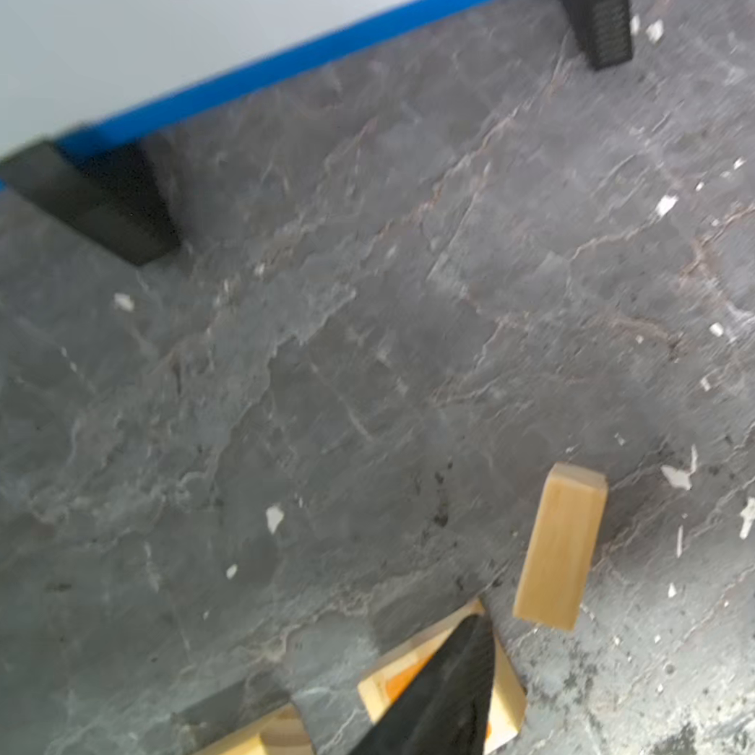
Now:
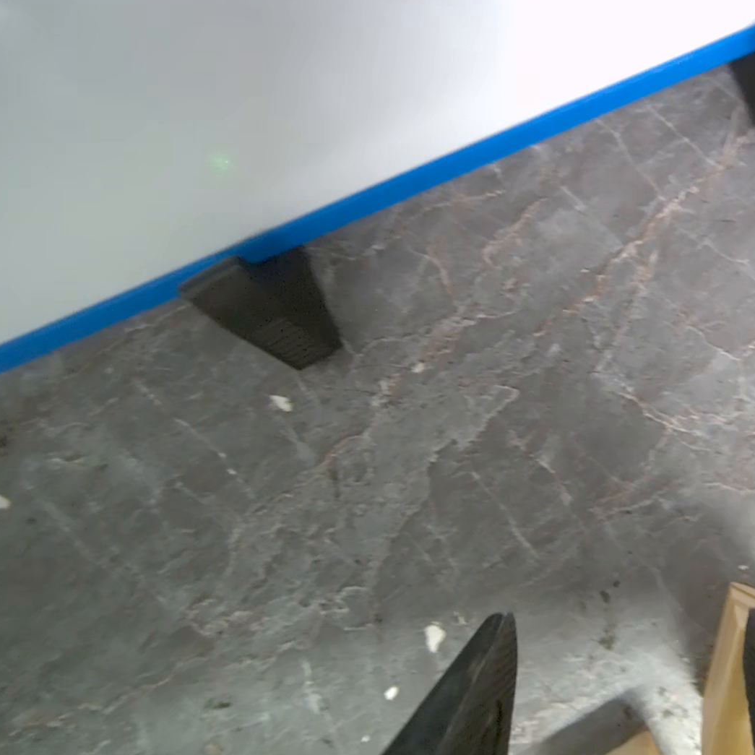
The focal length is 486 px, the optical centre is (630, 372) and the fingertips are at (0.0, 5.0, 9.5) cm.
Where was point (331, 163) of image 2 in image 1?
[149, 59]
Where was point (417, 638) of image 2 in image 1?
[257, 520]
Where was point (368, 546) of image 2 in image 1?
[209, 435]
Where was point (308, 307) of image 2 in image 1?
[146, 207]
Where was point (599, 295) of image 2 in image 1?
[435, 203]
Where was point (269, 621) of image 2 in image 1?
[110, 507]
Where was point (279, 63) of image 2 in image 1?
out of view
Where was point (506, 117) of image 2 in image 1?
[323, 21]
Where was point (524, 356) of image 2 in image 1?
[363, 258]
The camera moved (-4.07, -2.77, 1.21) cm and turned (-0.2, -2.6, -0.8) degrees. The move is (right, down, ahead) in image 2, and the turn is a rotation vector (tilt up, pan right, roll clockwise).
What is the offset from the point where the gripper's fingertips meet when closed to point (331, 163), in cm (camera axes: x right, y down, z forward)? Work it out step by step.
Match in image 1: (149, 59)
Lens distortion: small
Corrected for the turn = (149, 59) rotated by (0.2, 2.6, 0.8) degrees = (194, 64)
Parallax in x = 194 − 331 = -137 px
Pixels from centre = 194 − 630 = -436 px
Depth = (focal length × move right − pixels from centre × move ahead) / parallax = (486 × (-4.07) − (-436) × 1.21) / (-137) = (-1978.02 − (-527.56)) / (-137) = -1450.46 / (-137) = 10.6 cm
Right of the camera ≈ -6.5 cm
Down from the camera ≈ -4.3 cm
Offset = (right, down, depth) − fingertips = (-6.5, -4.3, 10.6) − (0.0, 5.0, 9.5) = (-6.5, -9.3, 1.1) cm
Between the fingers? no
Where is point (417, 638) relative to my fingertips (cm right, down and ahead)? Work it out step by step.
Match in image 1: (257, 520)
Lens distortion: small
Corrected for the turn = (257, 520) rotated by (0.2, 2.6, 0.8) degrees = (289, 508)
Parallax in y = 508 − 638 = -130 px
Pixels from centre = 508 − 372 = 136 px
Depth = (focal length × move down − pixels from centre × move ahead) / parallax = (486 × (-2.77) − 136 × 1.21) / (-130) = (-1346.22 − 164.56) / (-130) = -1510.78 / (-130) = 11.6 cm
Right of the camera ≈ -5.1 cm
Down from the camera ≈ 5.9 cm
Offset = (right, down, depth) − fingertips = (-5.1, 5.9, 11.6) − (0.0, 5.0, 9.5) = (-5.1, 0.9, 2.1) cm
Between the fingers? no
